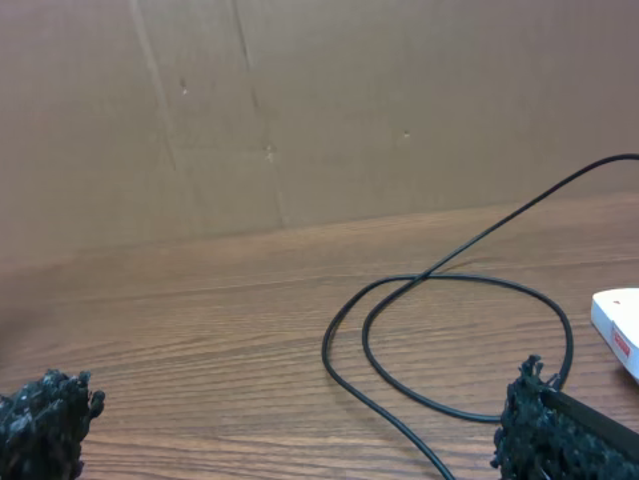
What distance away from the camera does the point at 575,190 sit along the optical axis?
0.586m

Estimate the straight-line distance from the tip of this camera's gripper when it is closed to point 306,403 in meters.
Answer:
0.265

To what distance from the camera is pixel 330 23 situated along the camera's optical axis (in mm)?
540

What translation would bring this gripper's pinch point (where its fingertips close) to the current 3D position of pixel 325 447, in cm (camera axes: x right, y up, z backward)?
(0.8, -11.1, -20.8)

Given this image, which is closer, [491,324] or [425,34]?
[491,324]

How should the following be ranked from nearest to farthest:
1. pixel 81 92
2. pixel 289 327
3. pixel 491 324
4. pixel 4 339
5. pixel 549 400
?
pixel 549 400, pixel 491 324, pixel 289 327, pixel 4 339, pixel 81 92

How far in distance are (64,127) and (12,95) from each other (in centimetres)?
9.1

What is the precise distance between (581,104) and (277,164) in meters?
0.397

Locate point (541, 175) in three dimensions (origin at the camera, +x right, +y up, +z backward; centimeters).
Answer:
(29.4, 8.6, -58.5)

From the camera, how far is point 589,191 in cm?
58.4

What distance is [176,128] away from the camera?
2.048ft

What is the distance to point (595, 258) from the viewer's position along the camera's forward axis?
45.2 centimetres

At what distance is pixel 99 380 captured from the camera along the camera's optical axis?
409 millimetres

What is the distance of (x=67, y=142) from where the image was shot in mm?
656

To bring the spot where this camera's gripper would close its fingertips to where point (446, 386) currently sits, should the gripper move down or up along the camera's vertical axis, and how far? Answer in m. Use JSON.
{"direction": "down", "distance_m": 0.077}

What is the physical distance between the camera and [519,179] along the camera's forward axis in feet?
1.936

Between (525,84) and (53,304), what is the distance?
67.7cm

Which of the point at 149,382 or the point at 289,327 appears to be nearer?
the point at 149,382

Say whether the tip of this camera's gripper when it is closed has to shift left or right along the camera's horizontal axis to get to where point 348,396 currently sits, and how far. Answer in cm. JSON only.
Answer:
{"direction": "right", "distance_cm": 2.7}

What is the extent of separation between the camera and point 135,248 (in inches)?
27.67

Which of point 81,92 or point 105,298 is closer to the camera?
point 105,298

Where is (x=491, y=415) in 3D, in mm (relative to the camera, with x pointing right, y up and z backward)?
(119, -121, -303)

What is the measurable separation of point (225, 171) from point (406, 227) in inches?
10.89

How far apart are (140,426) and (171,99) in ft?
1.458

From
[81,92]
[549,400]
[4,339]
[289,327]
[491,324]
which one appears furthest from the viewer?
[81,92]

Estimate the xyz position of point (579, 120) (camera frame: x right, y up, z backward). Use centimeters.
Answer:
(32.5, 14.9, -55.1)

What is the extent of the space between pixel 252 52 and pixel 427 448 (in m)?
0.503
